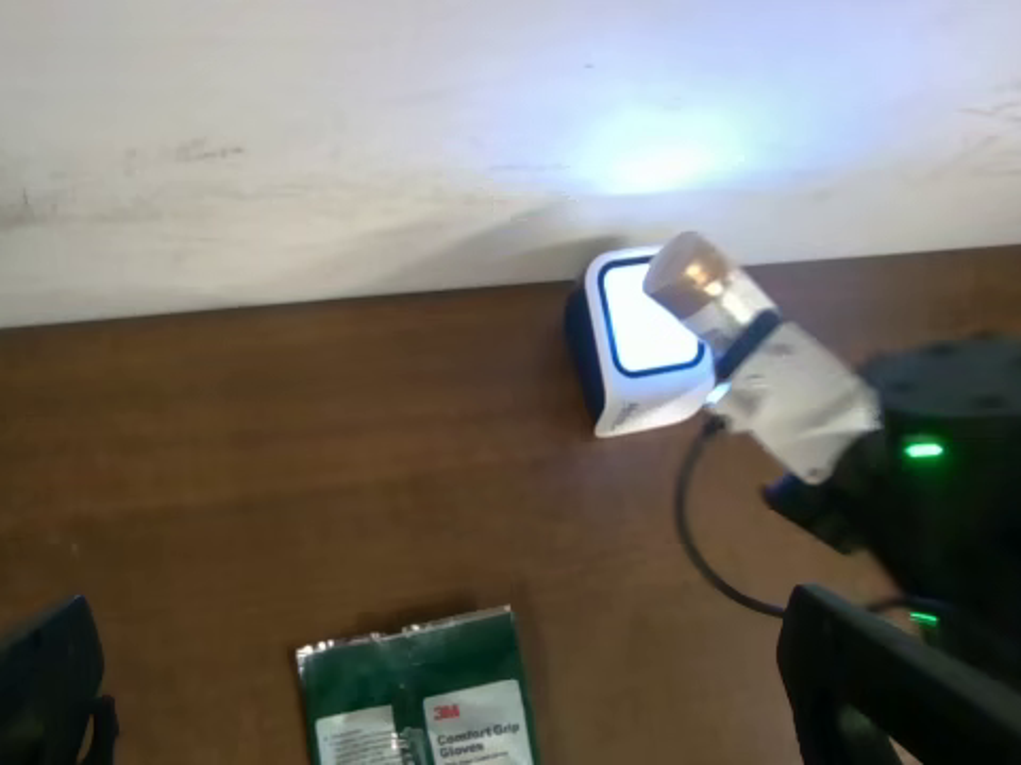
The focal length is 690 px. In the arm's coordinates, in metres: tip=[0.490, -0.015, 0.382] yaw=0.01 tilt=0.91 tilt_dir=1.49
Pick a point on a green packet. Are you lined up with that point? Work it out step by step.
Green packet: at (415, 693)
Going straight down, the gripper lands at: (370, 695)
Gap right in the image ≈ 0.029 m
Gap up in the image ≈ 0.001 m
Image right, in the arm's axes = (cos(yaw), sin(yaw)) = (cos(0.01), sin(0.01)) = (1.000, 0.010)
Image up, in the arm's axes = (-sin(yaw), cos(yaw)) = (-0.010, 1.000)
Move = gap right × image right + gap up × image up = 0.029 × (1.000, 0.010) + 0.001 × (-0.010, 1.000) = (0.029, 0.001) m
New position = tip + move = (0.490, -0.015) + (0.029, 0.001) = (0.519, -0.014) m
Distance to move = √(0.029² + 0.001²) = 0.029 m
Lined up (within 0.02 m)? 0.029 ≥ 0.02, so no
